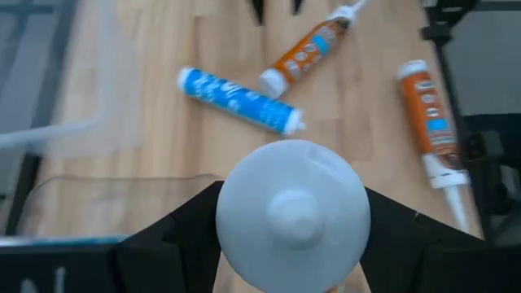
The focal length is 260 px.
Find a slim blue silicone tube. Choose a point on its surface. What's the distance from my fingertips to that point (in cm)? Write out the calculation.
Where the fingertips would meet: at (287, 195), depth ~ 11.0 cm
Slim blue silicone tube: at (212, 89), depth ~ 43.9 cm
Forward = object depth - fingertip depth = 43.9 - 11.0 = 32.9 cm
Right of the fingertips ~ -9.3 cm
Down from the fingertips ~ -11.8 cm
Distance = sqrt(forward**2 + right**2 + down**2) = sqrt(32.9**2 + (-9.3)**2 + (-11.8)**2) = 36.2 cm
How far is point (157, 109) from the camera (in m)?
0.479
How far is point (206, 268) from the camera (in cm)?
7.7
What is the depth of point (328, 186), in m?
0.079
